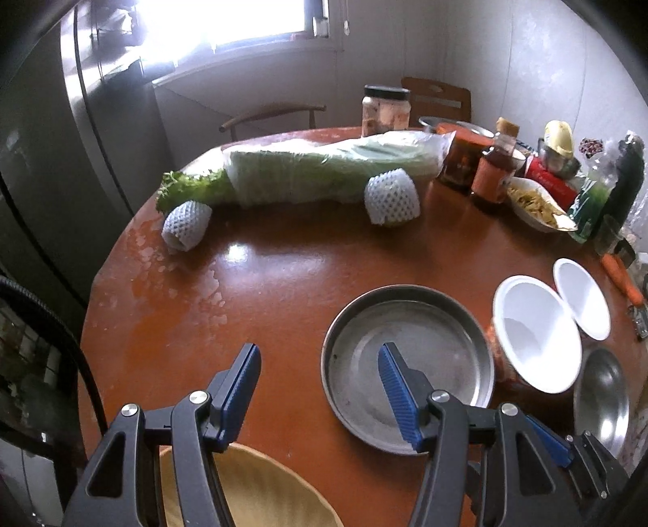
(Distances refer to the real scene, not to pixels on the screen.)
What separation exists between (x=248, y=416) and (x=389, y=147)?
34.3 cm

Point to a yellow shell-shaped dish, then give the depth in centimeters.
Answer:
[267,491], 11.1 centimeters

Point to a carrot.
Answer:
(622, 276)

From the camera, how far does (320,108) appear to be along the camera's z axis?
969 millimetres

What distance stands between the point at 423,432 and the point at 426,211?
0.314 metres

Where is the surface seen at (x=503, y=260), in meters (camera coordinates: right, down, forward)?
(0.234, -0.029, 0.257)

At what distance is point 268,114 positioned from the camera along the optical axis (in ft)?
3.098

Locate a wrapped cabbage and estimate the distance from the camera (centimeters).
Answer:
(324, 174), 27.3 centimeters

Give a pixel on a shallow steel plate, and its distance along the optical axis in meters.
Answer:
(440,337), 0.197 meters

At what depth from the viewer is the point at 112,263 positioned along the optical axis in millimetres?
276

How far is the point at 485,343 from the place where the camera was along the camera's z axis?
0.168 metres

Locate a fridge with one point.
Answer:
[61,162]

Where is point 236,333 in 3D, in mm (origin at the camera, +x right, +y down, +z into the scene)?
(-77, 45, 211)

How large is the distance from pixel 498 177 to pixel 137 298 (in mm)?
508

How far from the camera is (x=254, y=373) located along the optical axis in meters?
0.104

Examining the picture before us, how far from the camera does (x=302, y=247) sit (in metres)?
0.274

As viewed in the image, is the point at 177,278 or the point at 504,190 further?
the point at 504,190

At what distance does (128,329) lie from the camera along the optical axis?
209 mm

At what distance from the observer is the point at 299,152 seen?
0.262m

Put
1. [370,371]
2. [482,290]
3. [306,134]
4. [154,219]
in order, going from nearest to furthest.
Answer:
[370,371] → [482,290] → [154,219] → [306,134]

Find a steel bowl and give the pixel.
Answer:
[604, 393]

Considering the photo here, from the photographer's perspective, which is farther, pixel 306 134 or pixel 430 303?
pixel 306 134

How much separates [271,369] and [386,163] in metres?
0.257
